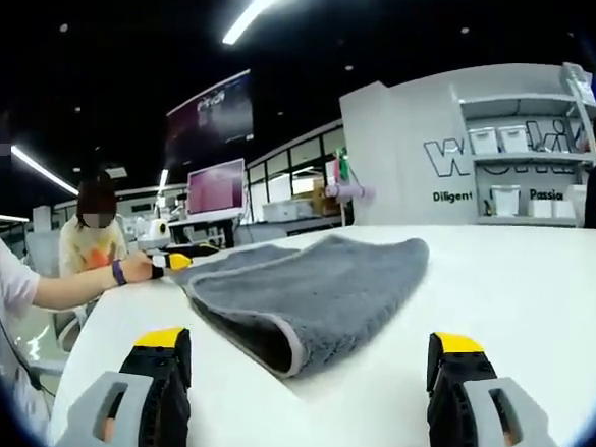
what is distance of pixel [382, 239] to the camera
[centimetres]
66.0

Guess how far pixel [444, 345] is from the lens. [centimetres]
7.2

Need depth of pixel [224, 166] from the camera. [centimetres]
96.6

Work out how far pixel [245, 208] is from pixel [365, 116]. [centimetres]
255.2

